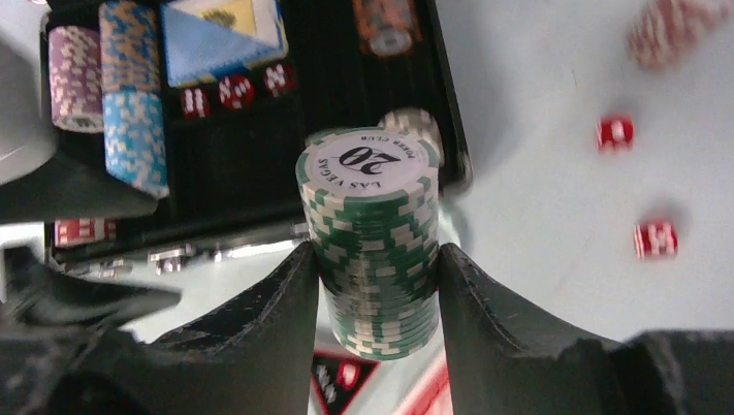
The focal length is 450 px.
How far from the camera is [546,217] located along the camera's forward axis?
274mm

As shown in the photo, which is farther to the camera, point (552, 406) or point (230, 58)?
point (230, 58)

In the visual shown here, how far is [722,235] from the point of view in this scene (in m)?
0.25

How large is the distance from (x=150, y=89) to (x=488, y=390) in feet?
1.04

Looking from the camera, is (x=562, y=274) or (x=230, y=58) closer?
(x=562, y=274)

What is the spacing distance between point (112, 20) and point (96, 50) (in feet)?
0.10

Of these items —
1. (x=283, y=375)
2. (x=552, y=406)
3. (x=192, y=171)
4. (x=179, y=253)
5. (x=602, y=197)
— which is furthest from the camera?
(x=192, y=171)

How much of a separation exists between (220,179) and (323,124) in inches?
3.46

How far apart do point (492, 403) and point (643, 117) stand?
0.27 m

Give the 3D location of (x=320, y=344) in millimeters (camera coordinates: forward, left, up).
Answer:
(297, 30, -90)

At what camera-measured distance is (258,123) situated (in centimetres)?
31.7

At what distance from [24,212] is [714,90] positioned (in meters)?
0.39

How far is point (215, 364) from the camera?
0.05 metres

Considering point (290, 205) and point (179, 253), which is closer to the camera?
point (290, 205)

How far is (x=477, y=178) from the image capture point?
28.7 centimetres

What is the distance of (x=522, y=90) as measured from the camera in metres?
0.28

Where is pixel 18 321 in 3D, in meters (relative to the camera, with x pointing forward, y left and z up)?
(0.170, 0.130, -0.043)

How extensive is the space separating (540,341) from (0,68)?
145 millimetres

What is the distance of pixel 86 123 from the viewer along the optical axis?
33.1cm

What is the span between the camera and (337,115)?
28.7cm

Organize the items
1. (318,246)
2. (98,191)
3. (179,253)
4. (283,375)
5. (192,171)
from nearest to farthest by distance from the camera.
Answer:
1. (283,375)
2. (318,246)
3. (98,191)
4. (179,253)
5. (192,171)

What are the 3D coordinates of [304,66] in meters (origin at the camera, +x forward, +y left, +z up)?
(0.298, 0.042, 0.095)

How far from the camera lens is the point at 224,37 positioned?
1.018 feet
